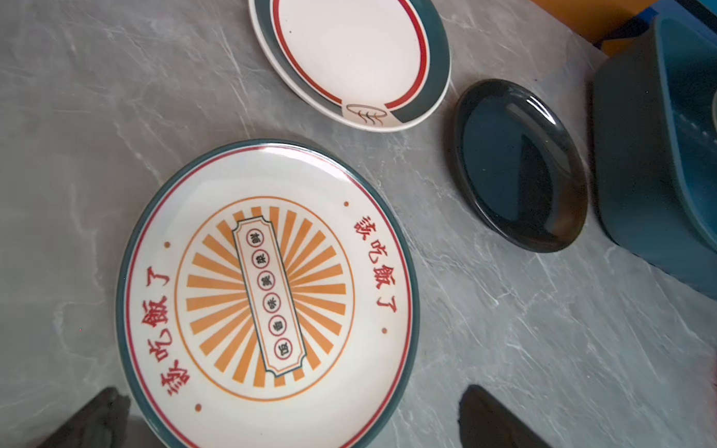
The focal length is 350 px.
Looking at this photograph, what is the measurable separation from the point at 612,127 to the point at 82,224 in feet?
1.54

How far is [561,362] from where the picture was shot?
0.32 m

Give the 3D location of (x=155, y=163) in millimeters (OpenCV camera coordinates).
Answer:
(-126, -35, 194)

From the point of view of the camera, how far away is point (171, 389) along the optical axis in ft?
0.54

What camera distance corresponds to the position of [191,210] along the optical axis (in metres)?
0.19

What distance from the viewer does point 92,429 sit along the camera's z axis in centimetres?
6.7

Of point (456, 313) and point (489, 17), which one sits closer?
point (456, 313)

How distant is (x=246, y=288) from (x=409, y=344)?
0.356 ft

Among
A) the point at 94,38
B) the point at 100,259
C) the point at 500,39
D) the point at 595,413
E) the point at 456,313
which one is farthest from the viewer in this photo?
the point at 500,39

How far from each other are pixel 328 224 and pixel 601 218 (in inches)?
11.67

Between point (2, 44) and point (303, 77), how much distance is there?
0.19m

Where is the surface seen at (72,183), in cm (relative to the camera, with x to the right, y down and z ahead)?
(-16.1, -2.1, 16.9)

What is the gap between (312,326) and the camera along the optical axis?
0.708 feet

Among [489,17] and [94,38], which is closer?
[94,38]

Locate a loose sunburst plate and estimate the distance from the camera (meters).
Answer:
(266,301), 0.205 meters

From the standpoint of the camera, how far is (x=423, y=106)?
296 millimetres

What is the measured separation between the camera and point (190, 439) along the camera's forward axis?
16.0cm

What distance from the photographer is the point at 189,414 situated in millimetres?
165
